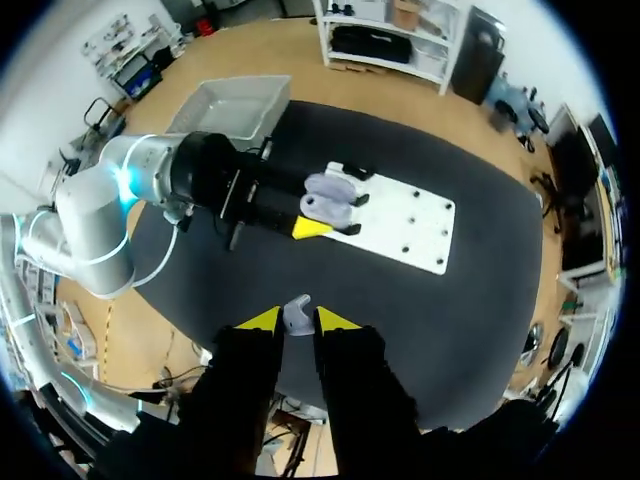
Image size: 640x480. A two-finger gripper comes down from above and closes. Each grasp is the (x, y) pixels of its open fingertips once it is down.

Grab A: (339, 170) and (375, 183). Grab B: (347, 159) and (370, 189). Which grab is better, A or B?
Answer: A

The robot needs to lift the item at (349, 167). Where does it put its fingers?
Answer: [[355, 186], [360, 165]]

